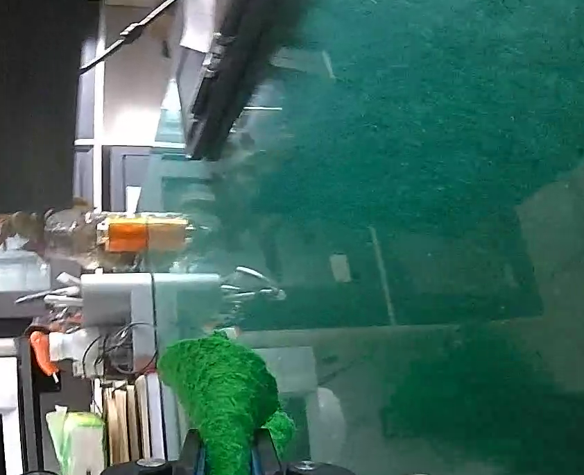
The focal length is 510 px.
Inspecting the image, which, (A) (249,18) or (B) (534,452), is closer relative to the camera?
(B) (534,452)

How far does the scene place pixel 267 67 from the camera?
28.7cm

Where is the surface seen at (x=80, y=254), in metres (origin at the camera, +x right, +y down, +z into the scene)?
(-0.311, 0.019, 0.716)

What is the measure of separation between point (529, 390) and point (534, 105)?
0.07m

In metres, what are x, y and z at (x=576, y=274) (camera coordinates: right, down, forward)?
(0.068, 0.006, 0.109)

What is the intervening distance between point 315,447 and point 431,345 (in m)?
0.10

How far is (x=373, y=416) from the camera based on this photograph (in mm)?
182

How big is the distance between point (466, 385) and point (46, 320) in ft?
2.16

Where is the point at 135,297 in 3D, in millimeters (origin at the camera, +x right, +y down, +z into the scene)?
(-191, 72, 609)

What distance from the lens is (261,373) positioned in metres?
0.14

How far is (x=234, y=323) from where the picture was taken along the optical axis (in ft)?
1.09

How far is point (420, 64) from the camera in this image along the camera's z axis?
0.16 metres

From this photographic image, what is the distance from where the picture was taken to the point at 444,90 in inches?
6.05

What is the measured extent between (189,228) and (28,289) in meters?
0.90

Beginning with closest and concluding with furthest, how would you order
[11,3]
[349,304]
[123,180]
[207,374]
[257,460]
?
[257,460]
[207,374]
[349,304]
[11,3]
[123,180]

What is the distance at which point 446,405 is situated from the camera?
147 millimetres

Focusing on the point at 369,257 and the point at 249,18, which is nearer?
the point at 369,257

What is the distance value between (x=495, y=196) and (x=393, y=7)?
0.281 ft

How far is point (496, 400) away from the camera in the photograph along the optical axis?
0.13 metres

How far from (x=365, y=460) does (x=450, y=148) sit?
0.12m

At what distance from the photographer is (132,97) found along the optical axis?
1637 millimetres

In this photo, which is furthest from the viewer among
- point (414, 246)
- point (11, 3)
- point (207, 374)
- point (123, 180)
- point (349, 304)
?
point (123, 180)

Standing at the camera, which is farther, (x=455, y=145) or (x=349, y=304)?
(x=349, y=304)
